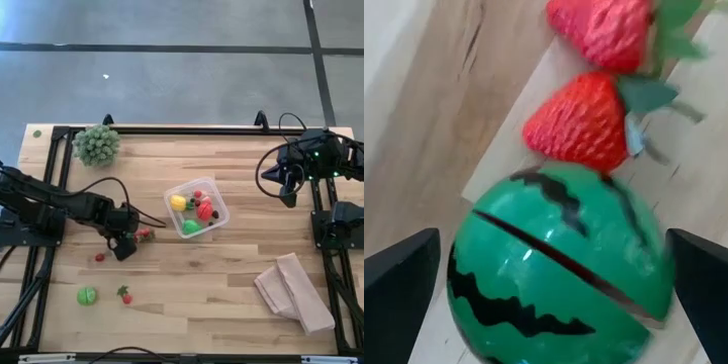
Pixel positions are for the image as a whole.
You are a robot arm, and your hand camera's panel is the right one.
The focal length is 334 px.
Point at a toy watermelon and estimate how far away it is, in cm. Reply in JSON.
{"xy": [558, 262], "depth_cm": 7.3}
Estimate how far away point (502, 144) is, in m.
0.120
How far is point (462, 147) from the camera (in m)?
0.118
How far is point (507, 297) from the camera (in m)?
0.072
